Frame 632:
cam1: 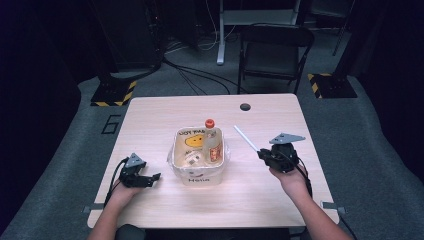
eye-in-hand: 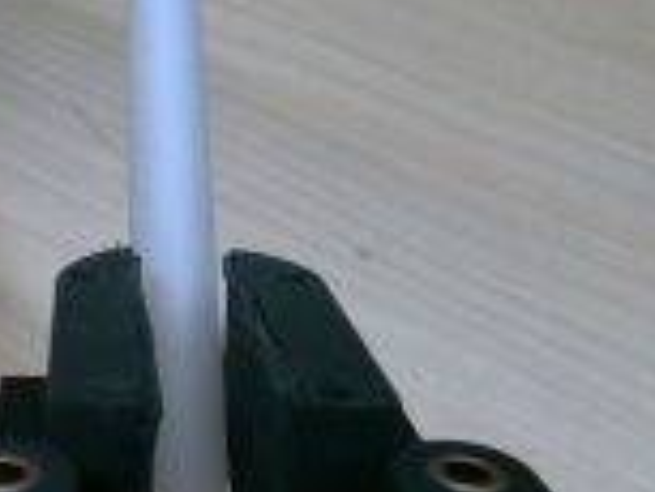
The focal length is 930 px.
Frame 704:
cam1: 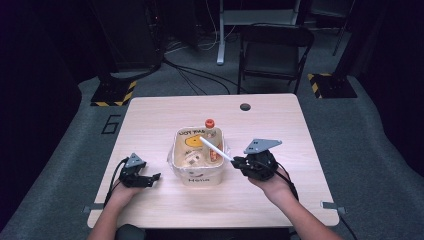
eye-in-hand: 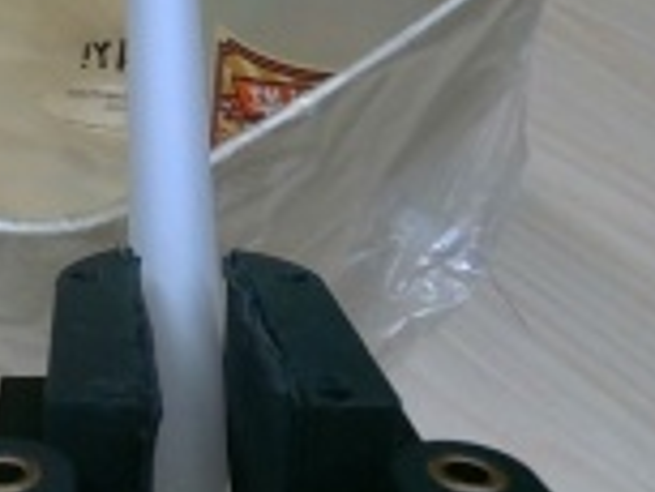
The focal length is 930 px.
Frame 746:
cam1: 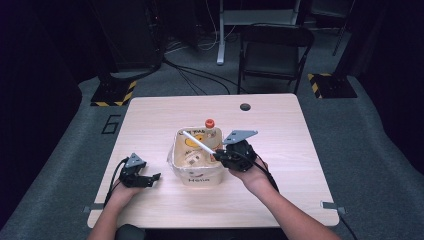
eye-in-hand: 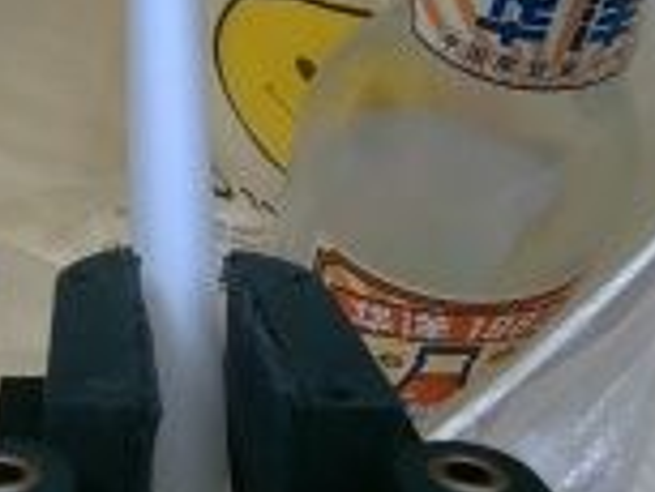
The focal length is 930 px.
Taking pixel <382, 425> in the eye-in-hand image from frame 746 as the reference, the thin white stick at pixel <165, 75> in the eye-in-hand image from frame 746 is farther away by 4.4 centimeters.
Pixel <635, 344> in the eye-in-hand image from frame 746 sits 19.8 centimeters from the camera.
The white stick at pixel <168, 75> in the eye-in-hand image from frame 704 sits 12.0 centimeters from the camera.
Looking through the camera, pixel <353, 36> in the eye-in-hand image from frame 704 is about 19.8 centimeters away.
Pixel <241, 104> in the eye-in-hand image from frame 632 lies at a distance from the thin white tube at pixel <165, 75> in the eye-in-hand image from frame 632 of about 17.5 centimeters.
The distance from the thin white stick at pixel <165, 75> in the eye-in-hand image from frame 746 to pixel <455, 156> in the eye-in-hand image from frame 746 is 5.8 centimeters.
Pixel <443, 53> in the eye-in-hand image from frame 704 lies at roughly 18.1 centimeters from the camera.
